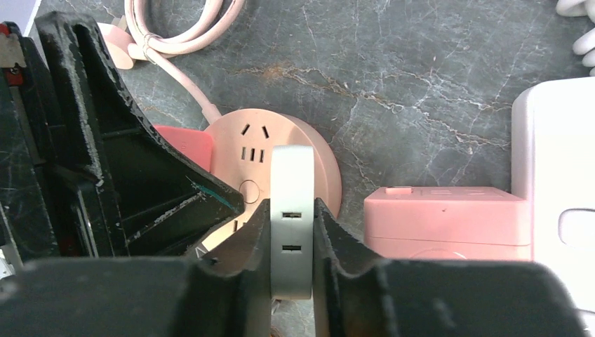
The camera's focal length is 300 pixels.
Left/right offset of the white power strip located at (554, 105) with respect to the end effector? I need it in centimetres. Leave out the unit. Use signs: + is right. +10.8
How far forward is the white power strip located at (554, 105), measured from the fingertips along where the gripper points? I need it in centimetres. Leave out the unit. 1.7
